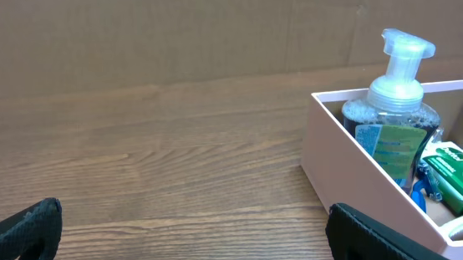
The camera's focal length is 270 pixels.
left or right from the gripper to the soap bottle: Right.
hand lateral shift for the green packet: Right by 281 millimeters.
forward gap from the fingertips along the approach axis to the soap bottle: 150 millimeters.
